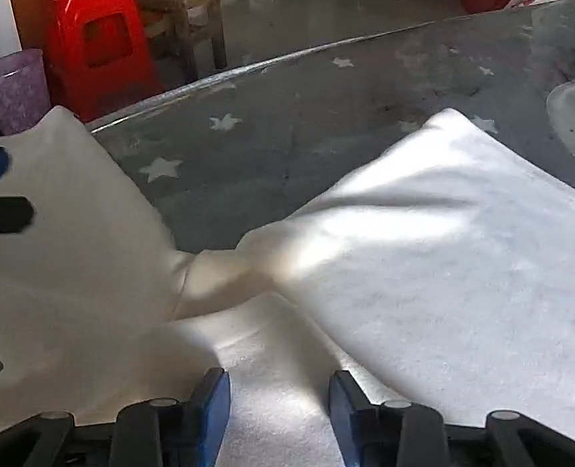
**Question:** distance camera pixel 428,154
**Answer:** About 28.0 cm

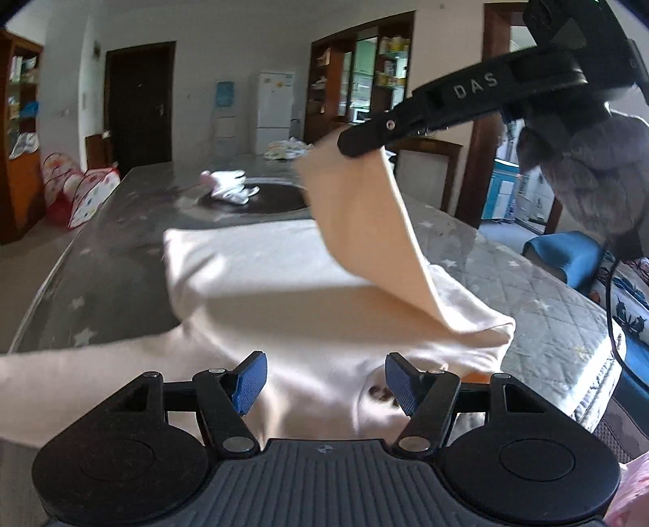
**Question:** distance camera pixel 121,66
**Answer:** About 258.9 cm

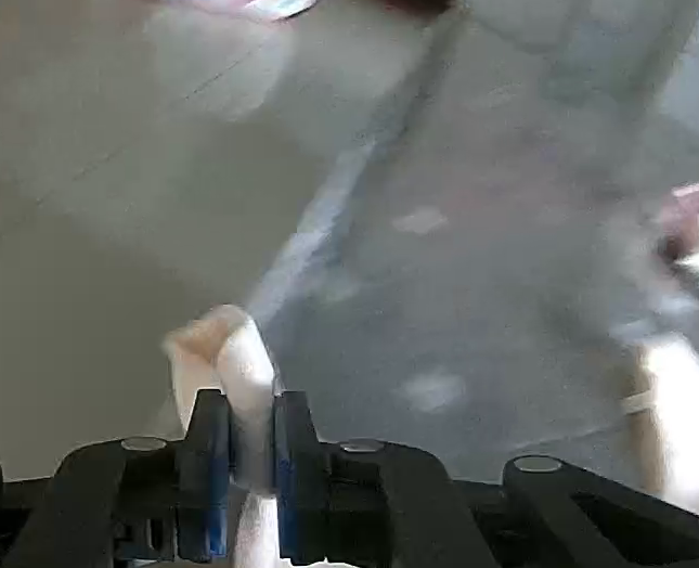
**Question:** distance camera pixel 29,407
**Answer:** About 109.8 cm

